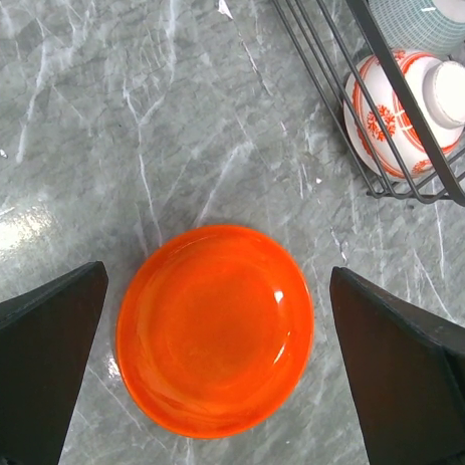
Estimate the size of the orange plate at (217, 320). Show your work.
True span ≈ 15.0 cm
Edge pixels: (186, 435), (243, 227)
Span in pixels = √((243 − 186)² + (435 − 227)²) = 216 px
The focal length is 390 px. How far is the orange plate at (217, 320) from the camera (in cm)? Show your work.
Distance from the camera = focal length × true span / span in pixels = 390 × 15.0 / 216 = 27.1 cm
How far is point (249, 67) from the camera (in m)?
0.320
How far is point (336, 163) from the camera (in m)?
0.350
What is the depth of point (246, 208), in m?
0.313
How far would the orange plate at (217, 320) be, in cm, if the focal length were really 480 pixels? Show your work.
Distance from the camera = focal length × true span / span in pixels = 480 × 15.0 / 216 = 33.3 cm
